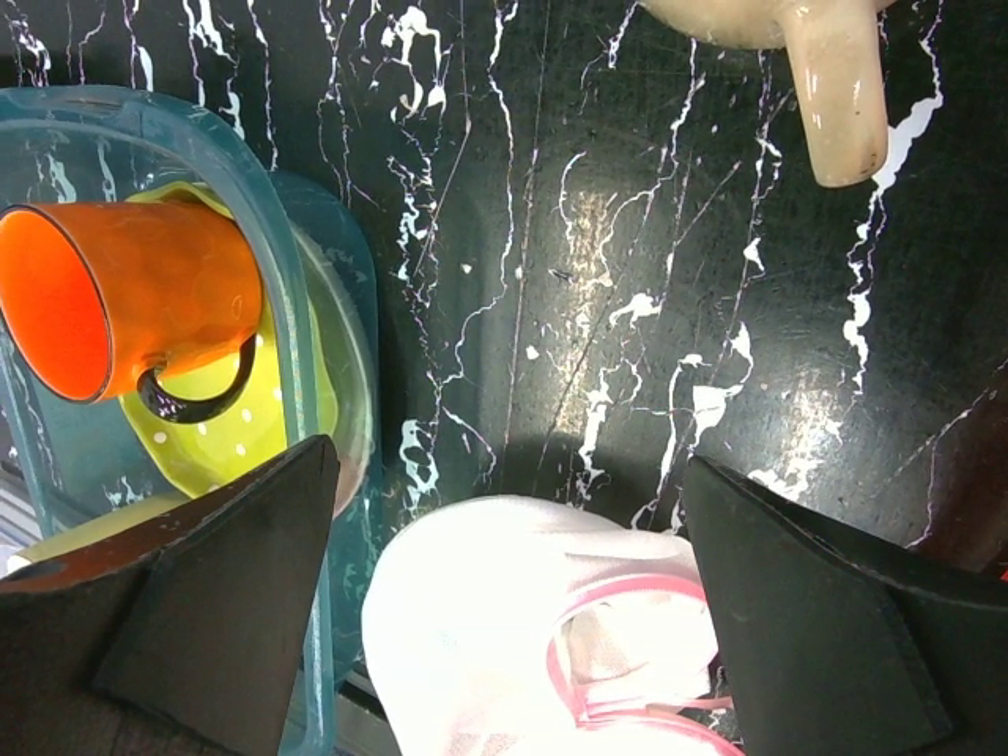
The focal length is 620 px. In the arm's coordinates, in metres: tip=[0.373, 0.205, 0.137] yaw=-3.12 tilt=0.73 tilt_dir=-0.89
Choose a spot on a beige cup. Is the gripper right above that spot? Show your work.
Beige cup: pixel (827, 35)
Spot straight below the gripper: (654, 348)
Gap right in the image ≈ 0.057 m
Gap up in the image ≈ 0.095 m
Image right, in the arm's axes = (cos(yaw), sin(yaw)) = (cos(-3.12), sin(-3.12)) = (-1.000, -0.022)
Image up, in the arm's axes = (-sin(yaw), cos(yaw)) = (0.022, -1.000)
Move = gap right · image right + gap up · image up = 0.057 · (-1.000, -0.022) + 0.095 · (0.022, -1.000) = (-0.055, -0.096) m
Target = tip + move = (0.373, 0.205) + (-0.055, -0.096) = (0.318, 0.109) m
Length of the move = √((-0.055)² + (-0.096)²) = 0.111 m
Lined up (within 0.02 m)? 0.111 ≥ 0.02, so no
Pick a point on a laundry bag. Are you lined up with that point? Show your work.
Laundry bag: pixel (533, 629)
Spot straight below the gripper: (654, 348)
Gap right in the image ≈ -0.025 m
Gap up in the image ≈ -0.106 m
Image right, in the arm's axes = (cos(yaw), sin(yaw)) = (cos(-3.12), sin(-3.12)) = (-1.000, -0.022)
Image up, in the arm's axes = (-sin(yaw), cos(yaw)) = (0.022, -1.000)
Move = gap right · image right + gap up · image up = -0.025 · (-1.000, -0.022) + (-0.106) · (0.022, -1.000) = (0.023, 0.107) m
Target = tip + move = (0.373, 0.205) + (0.023, 0.107) = (0.396, 0.312) m
Length of the move = √(0.023² + 0.107²) = 0.109 m
Lined up (within 0.02 m)? 0.109 ≥ 0.02, so no
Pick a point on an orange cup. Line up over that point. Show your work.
Orange cup: pixel (123, 295)
Spot straight below the gripper: (654, 348)
Gap right in the image ≈ -0.194 m
Gap up in the image ≈ 0.024 m
Image right, in the arm's axes = (cos(yaw), sin(yaw)) = (cos(-3.12), sin(-3.12)) = (-1.000, -0.022)
Image up, in the arm's axes = (-sin(yaw), cos(yaw)) = (0.022, -1.000)
Move = gap right · image right + gap up · image up = -0.194 · (-1.000, -0.022) + 0.024 · (0.022, -1.000) = (0.195, -0.020) m
Target = tip + move = (0.373, 0.205) + (0.195, -0.020) = (0.568, 0.185) m
Length of the move = √(0.195² + (-0.020)²) = 0.196 m
Lined up before the move (within 0.02 m)? 0.196 ≥ 0.02, so no
